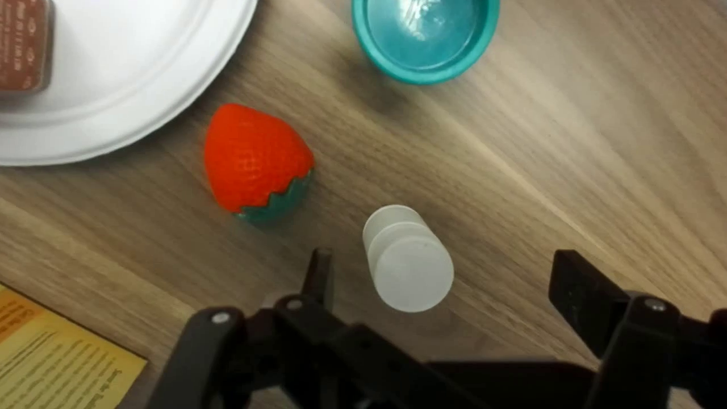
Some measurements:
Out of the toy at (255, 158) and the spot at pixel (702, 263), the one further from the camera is the spot at pixel (702, 263).
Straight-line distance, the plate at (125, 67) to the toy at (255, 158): 8 cm.
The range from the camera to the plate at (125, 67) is 18 cm.
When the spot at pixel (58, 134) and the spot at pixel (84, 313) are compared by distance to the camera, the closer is the spot at pixel (58, 134).
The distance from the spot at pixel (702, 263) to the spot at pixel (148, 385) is 31 cm.
